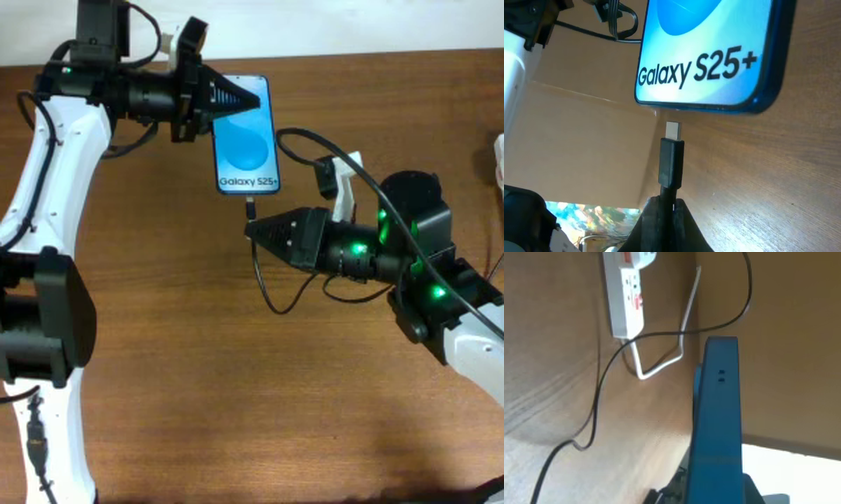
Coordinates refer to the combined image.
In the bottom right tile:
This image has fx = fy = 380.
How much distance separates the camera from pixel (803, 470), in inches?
Maybe 98.9 inches.
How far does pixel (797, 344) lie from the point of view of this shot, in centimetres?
85.8 centimetres or so.
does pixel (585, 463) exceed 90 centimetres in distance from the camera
No.
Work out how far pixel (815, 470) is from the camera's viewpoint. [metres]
2.481 metres or so.
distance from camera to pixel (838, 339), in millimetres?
Its depth is about 816 millimetres.
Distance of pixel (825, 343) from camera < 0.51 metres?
No.
